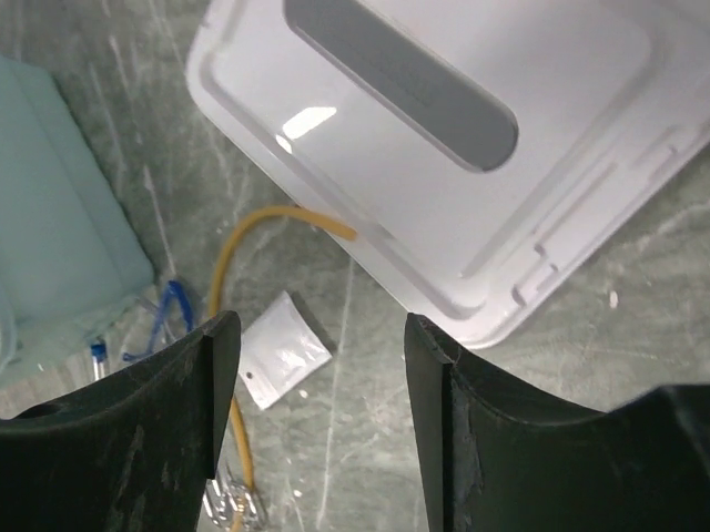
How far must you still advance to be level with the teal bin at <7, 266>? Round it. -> 5 inches
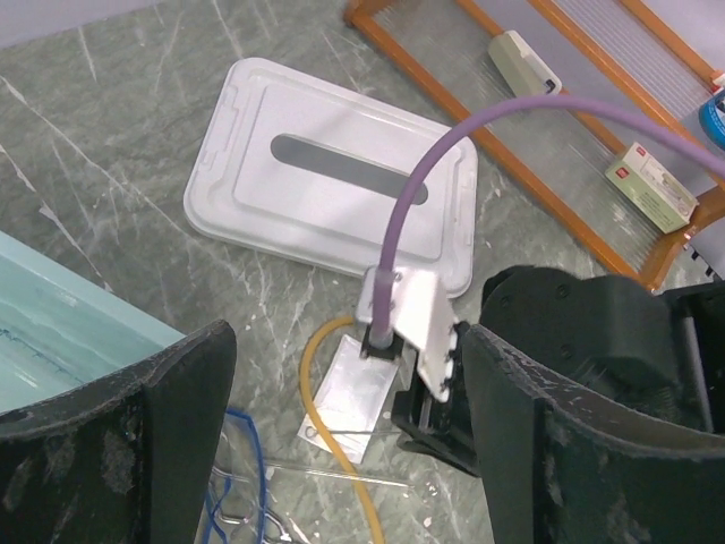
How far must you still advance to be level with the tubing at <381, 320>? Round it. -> 3 inches
